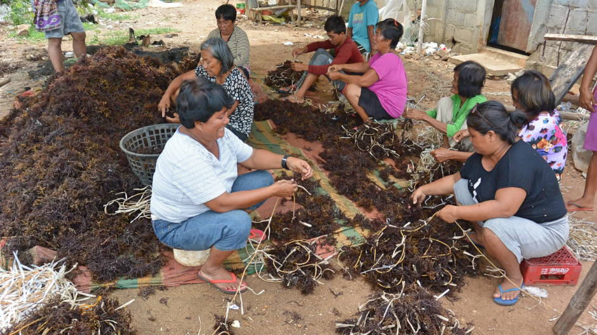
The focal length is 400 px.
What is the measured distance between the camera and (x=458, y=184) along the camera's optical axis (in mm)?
2906

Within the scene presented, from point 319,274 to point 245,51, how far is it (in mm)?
3082

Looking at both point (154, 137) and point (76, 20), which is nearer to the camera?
point (154, 137)

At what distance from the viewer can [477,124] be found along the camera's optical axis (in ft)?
8.20

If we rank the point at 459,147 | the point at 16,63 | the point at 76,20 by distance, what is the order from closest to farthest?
the point at 459,147 < the point at 76,20 < the point at 16,63

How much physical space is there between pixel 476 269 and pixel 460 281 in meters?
0.21

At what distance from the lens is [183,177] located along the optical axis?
2236mm

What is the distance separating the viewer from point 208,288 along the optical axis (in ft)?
8.89

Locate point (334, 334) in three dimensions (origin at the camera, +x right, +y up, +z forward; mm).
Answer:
(211, -980, 2375)

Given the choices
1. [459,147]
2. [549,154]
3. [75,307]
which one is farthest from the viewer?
[459,147]

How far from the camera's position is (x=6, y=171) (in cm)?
348

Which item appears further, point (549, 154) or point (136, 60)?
point (136, 60)

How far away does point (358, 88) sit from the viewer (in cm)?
450

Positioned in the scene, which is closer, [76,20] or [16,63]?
[76,20]

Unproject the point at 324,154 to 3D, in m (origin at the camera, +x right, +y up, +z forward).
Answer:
(0.26, 0.14, 4.11)

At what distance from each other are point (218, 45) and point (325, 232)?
175cm

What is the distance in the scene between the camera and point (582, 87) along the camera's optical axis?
336 centimetres

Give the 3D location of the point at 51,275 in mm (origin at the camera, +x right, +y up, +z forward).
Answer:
(-1548, -677, 2539)

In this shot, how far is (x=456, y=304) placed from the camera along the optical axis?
2.58 metres

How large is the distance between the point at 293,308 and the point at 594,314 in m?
1.85

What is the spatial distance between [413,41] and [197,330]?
26.3 feet

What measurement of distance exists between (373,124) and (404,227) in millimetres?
1667

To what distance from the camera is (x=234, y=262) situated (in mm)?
2867
